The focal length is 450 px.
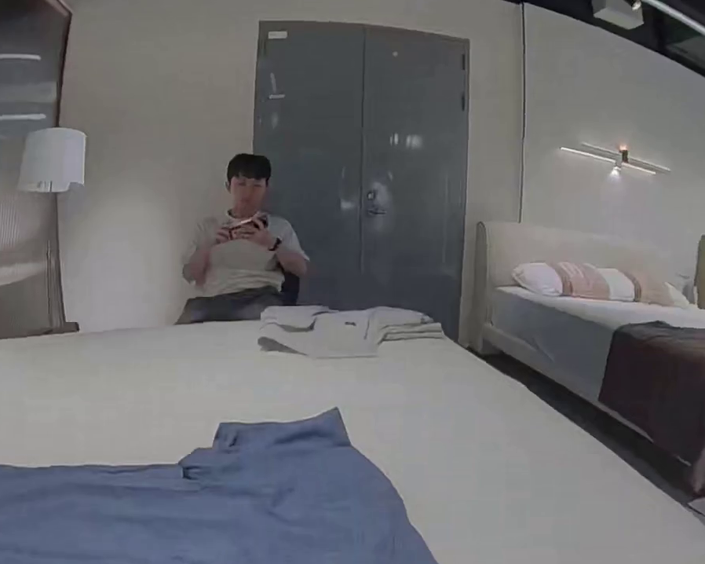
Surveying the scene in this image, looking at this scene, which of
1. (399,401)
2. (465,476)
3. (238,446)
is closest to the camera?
(465,476)

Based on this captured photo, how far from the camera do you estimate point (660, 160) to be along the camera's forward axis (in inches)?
130.51

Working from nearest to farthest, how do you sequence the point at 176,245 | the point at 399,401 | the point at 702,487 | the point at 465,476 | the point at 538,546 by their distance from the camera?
the point at 538,546, the point at 465,476, the point at 399,401, the point at 702,487, the point at 176,245

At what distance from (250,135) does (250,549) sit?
2891 mm

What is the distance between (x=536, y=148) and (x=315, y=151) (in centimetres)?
161.7

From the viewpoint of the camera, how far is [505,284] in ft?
9.728

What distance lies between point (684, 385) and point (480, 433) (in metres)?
1.160

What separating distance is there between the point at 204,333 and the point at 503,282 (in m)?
2.270

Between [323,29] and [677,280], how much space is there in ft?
11.368

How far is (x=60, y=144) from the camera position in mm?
1980

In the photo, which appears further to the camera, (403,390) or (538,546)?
(403,390)

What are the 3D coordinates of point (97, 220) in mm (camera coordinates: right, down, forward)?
(-1705, -507, 2758)

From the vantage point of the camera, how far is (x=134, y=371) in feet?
2.783

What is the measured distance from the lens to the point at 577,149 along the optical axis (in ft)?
10.508

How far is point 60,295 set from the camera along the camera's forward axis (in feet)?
8.740

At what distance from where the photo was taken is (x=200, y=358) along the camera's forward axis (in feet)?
3.115

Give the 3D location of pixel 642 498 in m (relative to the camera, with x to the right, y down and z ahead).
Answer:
(0.334, 0.226, 0.392)

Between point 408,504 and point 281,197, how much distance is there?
2.735m

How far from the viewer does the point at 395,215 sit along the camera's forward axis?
10.129 ft

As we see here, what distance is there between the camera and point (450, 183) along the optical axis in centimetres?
311.6

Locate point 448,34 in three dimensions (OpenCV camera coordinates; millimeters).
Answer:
(653, -1864, 3011)

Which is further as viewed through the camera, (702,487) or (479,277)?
(479,277)

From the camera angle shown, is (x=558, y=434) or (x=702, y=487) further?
(x=702, y=487)
